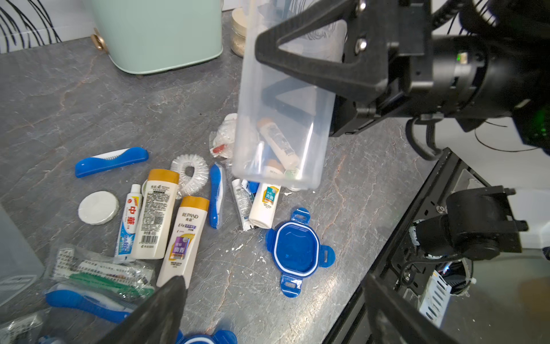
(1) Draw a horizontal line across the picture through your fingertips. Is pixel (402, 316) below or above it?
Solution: below
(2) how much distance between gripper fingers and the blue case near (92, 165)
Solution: 35.2cm
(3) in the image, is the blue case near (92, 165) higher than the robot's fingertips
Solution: yes
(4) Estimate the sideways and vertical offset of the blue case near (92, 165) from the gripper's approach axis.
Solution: 28.0cm to the left; 3.5cm down
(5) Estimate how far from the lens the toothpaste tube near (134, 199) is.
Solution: 28.4cm
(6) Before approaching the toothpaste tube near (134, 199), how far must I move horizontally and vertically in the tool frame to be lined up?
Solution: 20.5cm to the left; 7.2cm down
